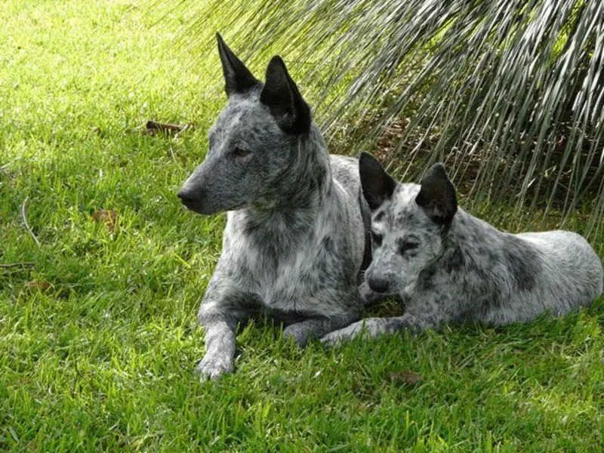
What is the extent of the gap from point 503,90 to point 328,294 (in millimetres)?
1321

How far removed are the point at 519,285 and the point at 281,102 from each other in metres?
1.43

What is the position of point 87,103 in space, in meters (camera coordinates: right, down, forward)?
(-1.51, -0.86, 6.01)

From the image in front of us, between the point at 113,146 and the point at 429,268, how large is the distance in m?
2.43

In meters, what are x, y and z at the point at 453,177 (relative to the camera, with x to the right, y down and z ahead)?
(0.78, -0.25, 4.39)

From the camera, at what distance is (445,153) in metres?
5.05

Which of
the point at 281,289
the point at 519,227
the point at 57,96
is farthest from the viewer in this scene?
the point at 57,96

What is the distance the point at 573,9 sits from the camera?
4406 millimetres

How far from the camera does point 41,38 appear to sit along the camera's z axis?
7.38m

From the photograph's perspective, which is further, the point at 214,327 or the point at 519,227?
the point at 519,227

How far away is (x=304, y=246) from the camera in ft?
12.4

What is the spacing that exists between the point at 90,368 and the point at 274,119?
1243mm

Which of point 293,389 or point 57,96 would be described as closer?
point 293,389

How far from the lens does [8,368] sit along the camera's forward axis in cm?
321

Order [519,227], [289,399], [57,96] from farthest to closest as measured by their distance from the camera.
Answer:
[57,96] > [519,227] > [289,399]

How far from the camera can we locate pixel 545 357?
3.64 metres

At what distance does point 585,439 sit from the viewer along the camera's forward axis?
3070 mm

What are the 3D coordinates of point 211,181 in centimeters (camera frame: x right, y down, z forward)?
(-37, -18, 348)

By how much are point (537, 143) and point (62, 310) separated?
7.56 feet

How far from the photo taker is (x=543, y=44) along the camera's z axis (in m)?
4.16

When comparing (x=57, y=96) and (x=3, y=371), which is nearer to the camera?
(x=3, y=371)

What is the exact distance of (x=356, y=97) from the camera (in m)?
4.55

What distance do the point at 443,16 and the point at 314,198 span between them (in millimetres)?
1326
